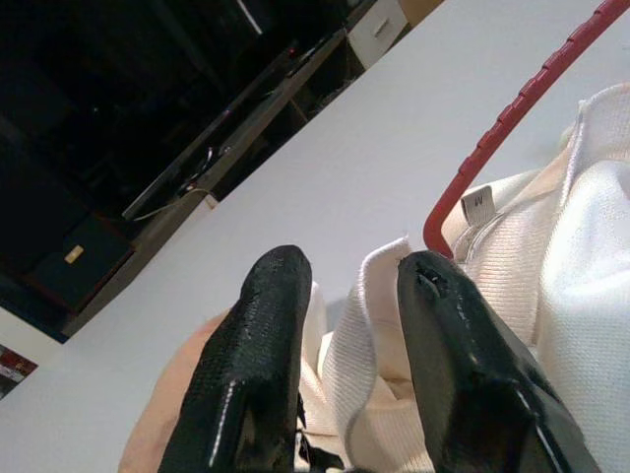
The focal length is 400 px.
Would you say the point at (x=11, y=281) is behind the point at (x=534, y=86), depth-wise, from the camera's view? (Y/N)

Y.

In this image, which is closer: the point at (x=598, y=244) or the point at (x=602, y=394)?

The point at (x=602, y=394).

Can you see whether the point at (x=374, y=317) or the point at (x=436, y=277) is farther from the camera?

The point at (x=374, y=317).

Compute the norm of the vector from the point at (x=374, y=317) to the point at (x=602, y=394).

Roughly 2.0 inches.

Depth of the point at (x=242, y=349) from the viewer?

Roughly 2.5 inches.

